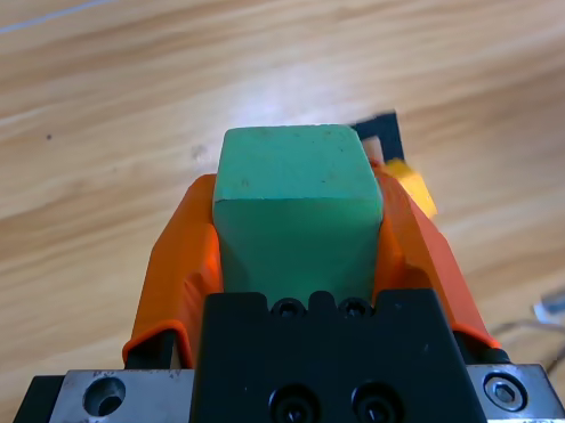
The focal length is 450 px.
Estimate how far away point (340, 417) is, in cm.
6.1
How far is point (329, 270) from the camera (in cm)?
11.6
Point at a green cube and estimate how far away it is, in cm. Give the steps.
Location: (296, 205)
Opposite edges: (213, 217), (382, 212)
Apparent span = √((382 - 213)² + (217 - 212)²) = 169 px
Physical span ≈ 4.1 cm
Depth = focal length × physical span / apparent span = 450 × 4.1 / 169 = 10.9 cm
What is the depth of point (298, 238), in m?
0.112
